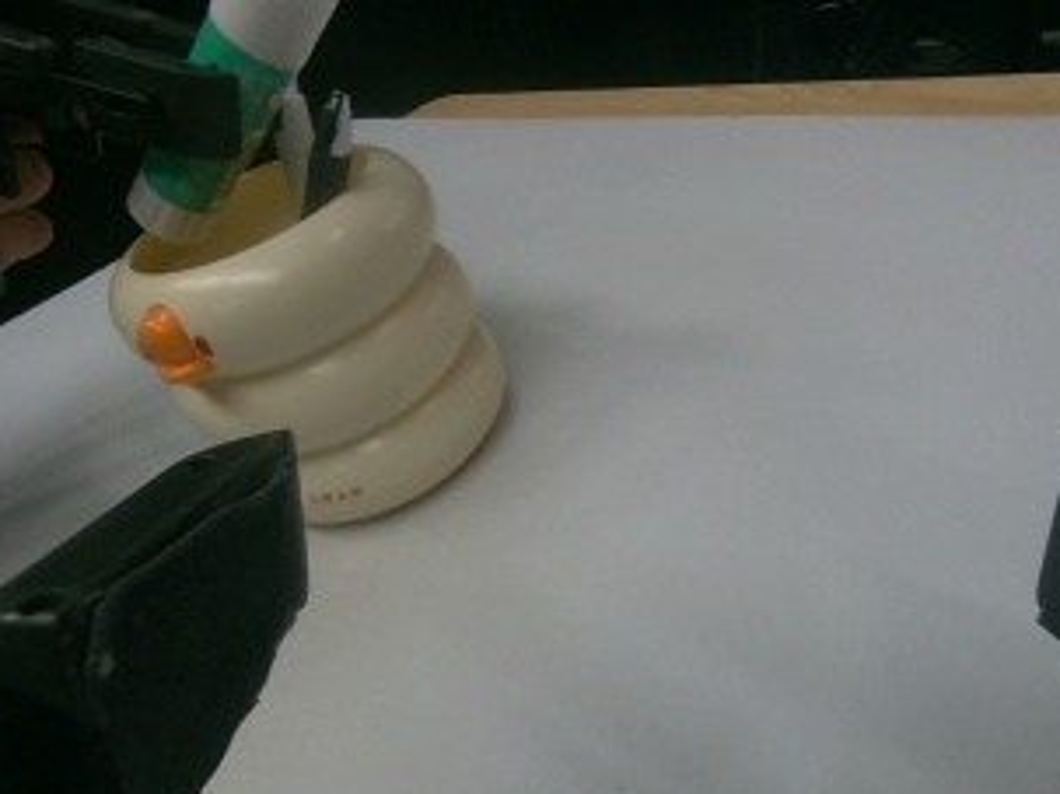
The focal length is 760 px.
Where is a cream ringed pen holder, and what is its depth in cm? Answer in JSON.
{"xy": [309, 334], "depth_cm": 20.8}
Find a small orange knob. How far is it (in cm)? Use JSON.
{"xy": [180, 355], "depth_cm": 20.0}
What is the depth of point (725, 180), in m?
0.38
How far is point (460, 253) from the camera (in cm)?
40.5
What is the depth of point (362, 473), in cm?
23.6
